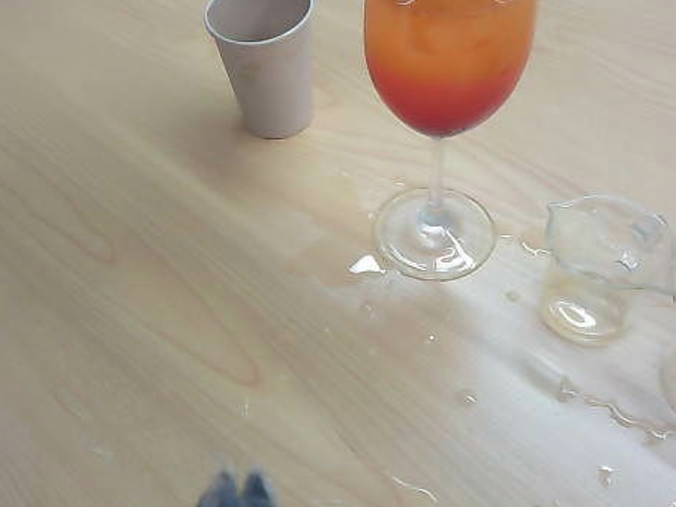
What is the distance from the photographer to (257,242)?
44.4cm

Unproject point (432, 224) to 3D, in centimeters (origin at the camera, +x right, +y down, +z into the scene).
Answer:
(6.0, -1.9, 43.9)

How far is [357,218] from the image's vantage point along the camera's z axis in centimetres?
45.0

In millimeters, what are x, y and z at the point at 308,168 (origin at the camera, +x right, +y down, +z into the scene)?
(-21, -60, 481)

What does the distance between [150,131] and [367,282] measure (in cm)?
22.2

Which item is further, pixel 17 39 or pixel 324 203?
pixel 17 39

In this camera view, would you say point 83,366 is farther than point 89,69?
No

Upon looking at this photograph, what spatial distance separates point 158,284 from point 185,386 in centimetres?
7.6

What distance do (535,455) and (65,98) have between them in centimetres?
44.4

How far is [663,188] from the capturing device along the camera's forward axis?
44.6 centimetres

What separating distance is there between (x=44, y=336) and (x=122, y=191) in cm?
12.1

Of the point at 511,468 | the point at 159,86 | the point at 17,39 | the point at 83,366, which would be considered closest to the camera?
the point at 511,468

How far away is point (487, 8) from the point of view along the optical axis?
0.903 feet

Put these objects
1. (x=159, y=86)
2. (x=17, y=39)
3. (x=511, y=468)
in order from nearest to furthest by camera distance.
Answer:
(x=511, y=468) → (x=159, y=86) → (x=17, y=39)

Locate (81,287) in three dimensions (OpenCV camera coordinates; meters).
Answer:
(-0.165, 0.022, 0.434)

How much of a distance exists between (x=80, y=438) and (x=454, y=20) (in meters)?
0.29

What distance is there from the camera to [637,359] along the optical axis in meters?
0.38

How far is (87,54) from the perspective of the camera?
585mm

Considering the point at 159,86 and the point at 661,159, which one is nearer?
the point at 661,159

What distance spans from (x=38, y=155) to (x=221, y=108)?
0.14 m

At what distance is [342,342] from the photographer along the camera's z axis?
0.40 m

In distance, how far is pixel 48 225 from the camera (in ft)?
1.53

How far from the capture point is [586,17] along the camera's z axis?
55.9 centimetres
